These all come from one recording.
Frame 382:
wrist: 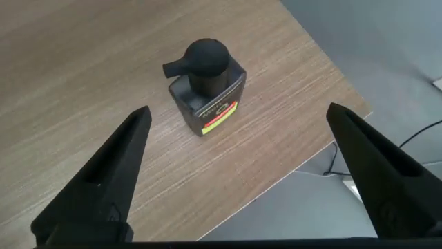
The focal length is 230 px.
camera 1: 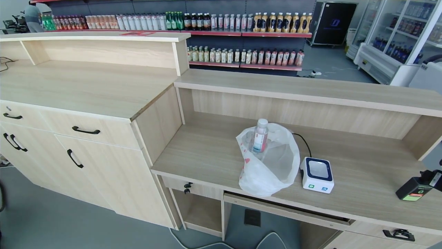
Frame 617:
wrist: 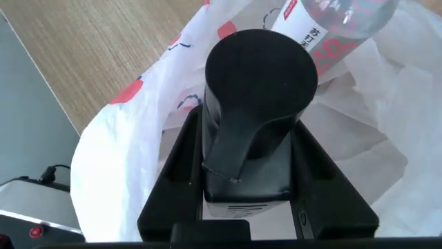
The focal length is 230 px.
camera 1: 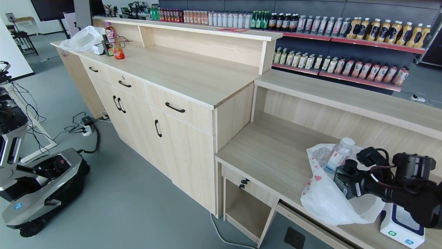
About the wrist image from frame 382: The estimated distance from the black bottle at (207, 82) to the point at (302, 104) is 178 mm.
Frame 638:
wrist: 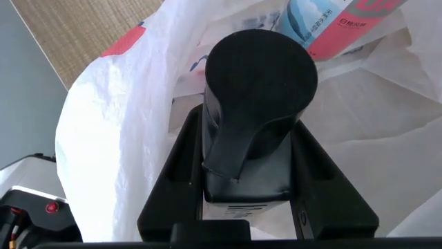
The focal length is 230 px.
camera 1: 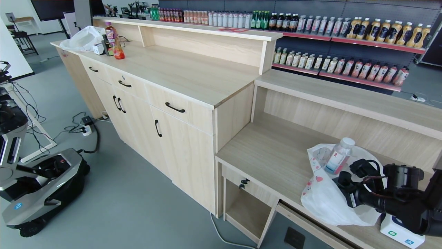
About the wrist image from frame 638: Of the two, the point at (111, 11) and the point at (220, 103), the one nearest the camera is the point at (220, 103).
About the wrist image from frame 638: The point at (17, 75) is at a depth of 732 mm.
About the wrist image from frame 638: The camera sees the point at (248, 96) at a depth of 65 mm.
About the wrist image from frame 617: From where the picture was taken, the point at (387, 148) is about 276 mm away.
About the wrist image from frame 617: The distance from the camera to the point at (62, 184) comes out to 692 mm.
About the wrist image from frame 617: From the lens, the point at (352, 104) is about 281 mm away.
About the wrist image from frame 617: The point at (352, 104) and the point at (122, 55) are 291 mm apart.
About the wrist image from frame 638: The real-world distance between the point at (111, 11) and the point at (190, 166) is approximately 208 mm.
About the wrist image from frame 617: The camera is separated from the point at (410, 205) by 251 mm.
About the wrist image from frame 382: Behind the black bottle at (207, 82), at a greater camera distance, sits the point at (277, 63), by 143 mm.
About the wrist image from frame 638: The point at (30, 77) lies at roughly 732 mm from the camera.
